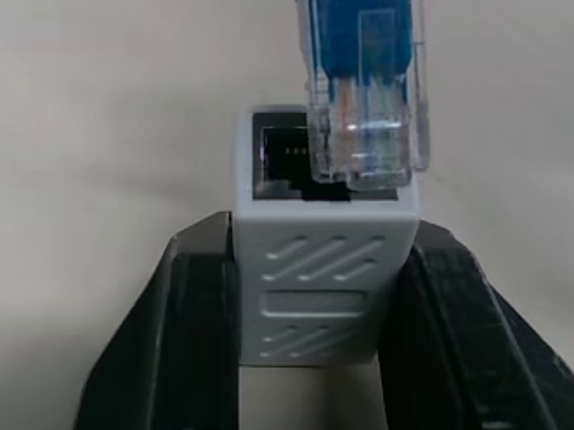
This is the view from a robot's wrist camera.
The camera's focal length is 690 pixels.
the spot at (x=370, y=153) depth value (inches)	3
the spot at (x=136, y=184) minus the spot at (x=562, y=404) depth (inches)	2
the white coupler at pixel (x=321, y=248) distance to camera (inches)	3
